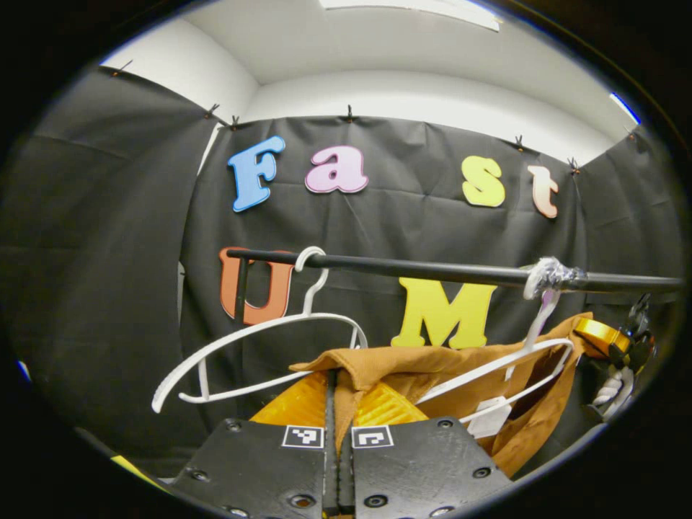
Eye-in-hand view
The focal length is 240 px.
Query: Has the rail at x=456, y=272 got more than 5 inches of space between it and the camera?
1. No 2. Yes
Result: 2
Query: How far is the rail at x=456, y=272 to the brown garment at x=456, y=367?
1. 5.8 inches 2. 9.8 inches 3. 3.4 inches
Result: 3
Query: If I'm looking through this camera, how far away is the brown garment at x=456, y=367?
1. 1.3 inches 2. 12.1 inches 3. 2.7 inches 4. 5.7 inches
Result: 4
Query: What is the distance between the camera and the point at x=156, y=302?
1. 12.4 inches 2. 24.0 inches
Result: 2
